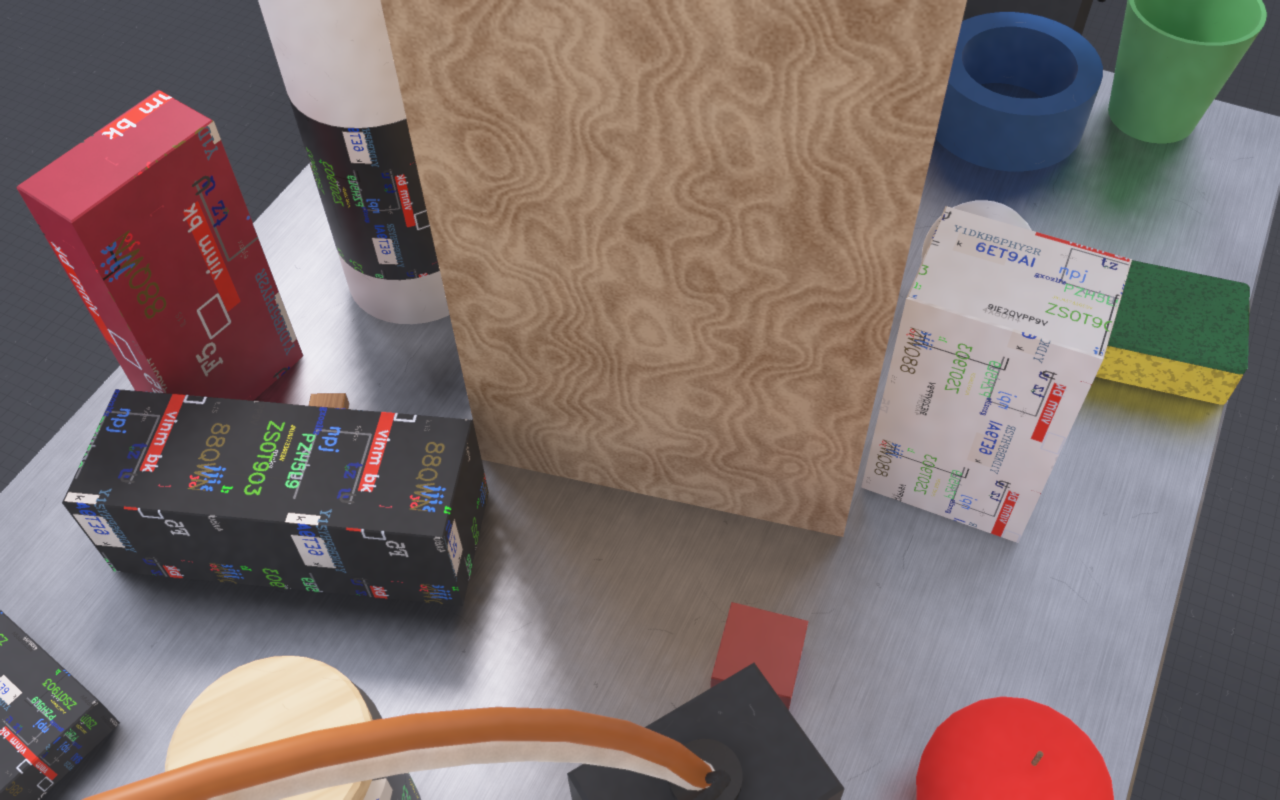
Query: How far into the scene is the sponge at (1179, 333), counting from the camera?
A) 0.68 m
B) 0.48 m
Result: A
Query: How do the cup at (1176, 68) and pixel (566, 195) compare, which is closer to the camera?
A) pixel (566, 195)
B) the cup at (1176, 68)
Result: A
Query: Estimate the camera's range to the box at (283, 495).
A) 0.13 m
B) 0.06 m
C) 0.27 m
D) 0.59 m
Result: D
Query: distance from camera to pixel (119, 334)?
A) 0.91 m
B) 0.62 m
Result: B
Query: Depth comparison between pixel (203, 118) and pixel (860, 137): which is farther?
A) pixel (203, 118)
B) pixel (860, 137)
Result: A
